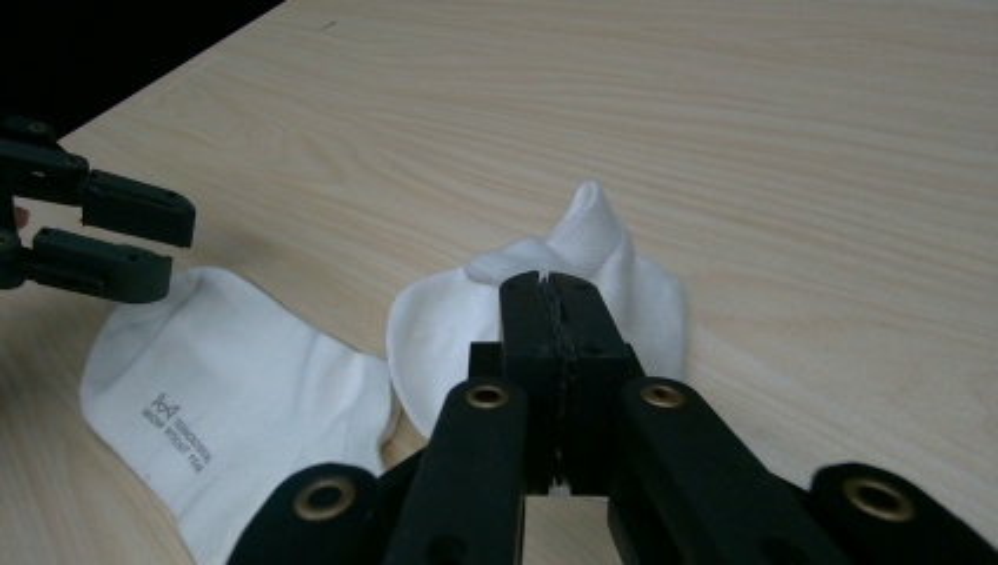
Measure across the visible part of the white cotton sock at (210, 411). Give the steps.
Physical size ≈ 9.2 cm
Edges: (126, 460), (334, 340)
Size in pixels = √((334 − 126)² + (460 − 340)²) = 240 px
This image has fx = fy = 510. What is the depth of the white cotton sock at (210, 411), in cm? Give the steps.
Depth = focal length × physical size ÷ size in pixels = 510 × 9.2 ÷ 240 = 19.6 cm
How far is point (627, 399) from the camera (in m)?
0.071
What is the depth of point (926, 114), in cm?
22.2
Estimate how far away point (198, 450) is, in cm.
19.4
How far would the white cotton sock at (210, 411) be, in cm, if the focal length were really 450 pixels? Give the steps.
Depth = focal length × physical size ÷ size in pixels = 450 × 9.2 ÷ 240 = 17.2 cm
